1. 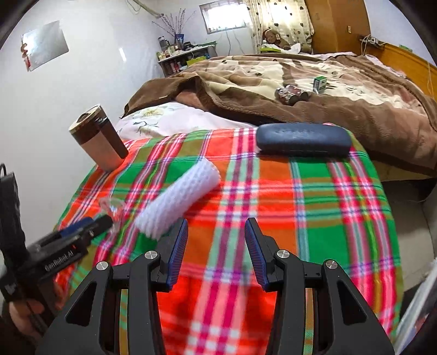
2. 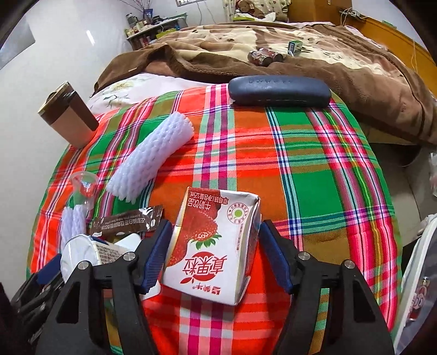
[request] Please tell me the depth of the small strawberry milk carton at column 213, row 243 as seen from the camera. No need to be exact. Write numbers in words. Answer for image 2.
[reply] Four inches.
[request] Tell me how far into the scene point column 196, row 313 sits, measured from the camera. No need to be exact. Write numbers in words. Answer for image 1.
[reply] Five inches.
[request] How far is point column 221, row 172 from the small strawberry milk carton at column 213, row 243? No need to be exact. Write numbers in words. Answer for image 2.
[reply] Three inches.
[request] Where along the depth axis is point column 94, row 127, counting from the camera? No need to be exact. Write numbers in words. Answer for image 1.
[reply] Ten inches.
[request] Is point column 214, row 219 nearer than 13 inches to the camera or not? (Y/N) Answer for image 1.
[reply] Y.
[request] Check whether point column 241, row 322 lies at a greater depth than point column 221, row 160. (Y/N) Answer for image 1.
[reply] N.
